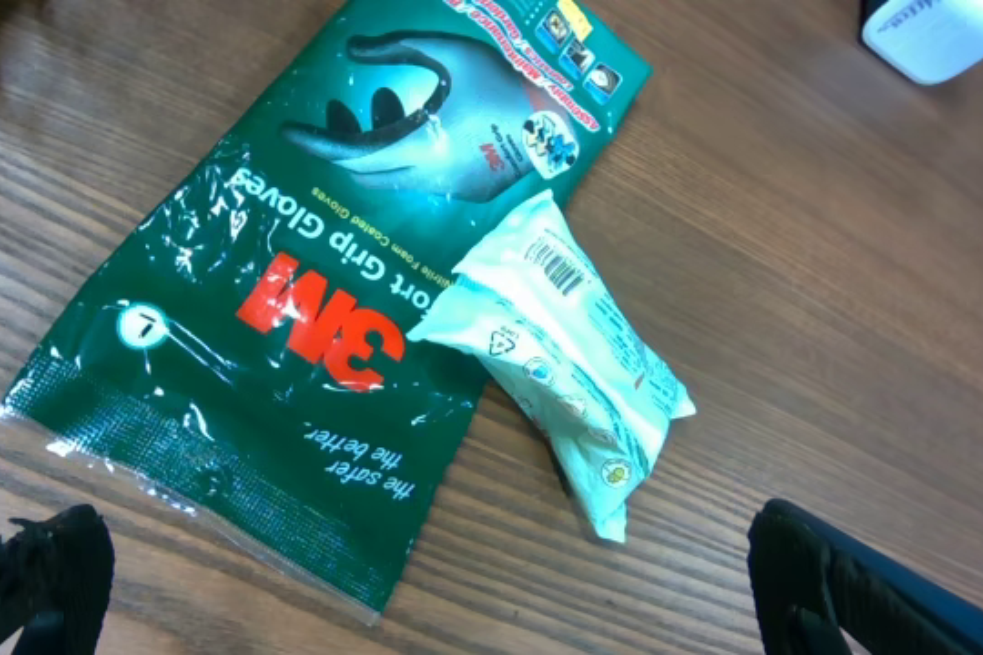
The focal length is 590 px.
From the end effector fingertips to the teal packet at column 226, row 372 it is 13.1 centimeters.
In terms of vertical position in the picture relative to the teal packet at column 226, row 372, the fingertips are further down.
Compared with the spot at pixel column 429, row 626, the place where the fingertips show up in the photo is higher.
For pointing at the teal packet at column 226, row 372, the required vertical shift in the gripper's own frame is down.
